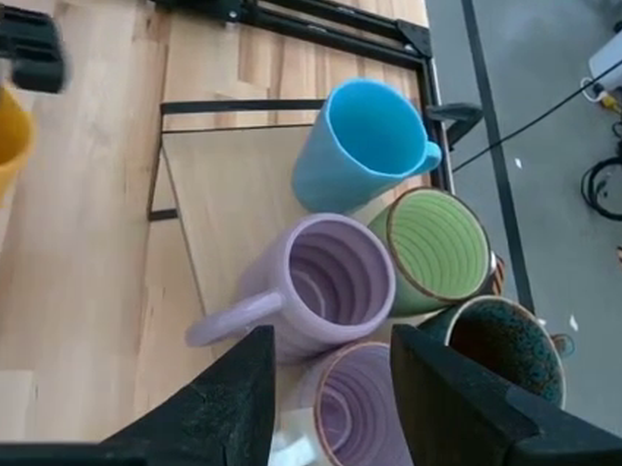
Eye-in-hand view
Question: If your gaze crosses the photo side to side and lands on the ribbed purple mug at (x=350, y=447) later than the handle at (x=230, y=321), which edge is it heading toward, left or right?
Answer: right

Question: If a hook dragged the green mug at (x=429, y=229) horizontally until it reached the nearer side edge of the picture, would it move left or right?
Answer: right

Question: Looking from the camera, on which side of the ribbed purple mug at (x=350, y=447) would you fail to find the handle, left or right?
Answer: right

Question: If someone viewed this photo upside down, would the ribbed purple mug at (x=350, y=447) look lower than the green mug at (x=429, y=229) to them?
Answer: no

